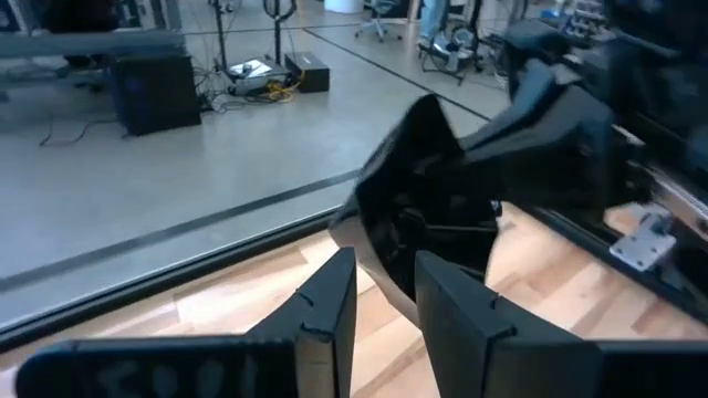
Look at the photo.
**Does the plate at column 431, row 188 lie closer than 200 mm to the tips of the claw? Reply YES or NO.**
YES

